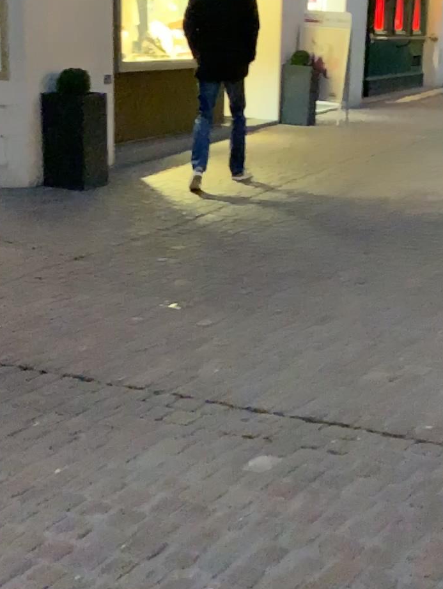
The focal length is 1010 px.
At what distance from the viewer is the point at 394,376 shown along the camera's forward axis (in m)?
3.64

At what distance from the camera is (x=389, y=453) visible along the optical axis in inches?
118

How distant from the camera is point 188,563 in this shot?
246cm

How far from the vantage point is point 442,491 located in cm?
274

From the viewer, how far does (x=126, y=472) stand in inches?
117

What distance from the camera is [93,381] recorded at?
373 cm

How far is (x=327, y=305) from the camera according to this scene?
180 inches

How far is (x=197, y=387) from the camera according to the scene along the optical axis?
3.63 meters
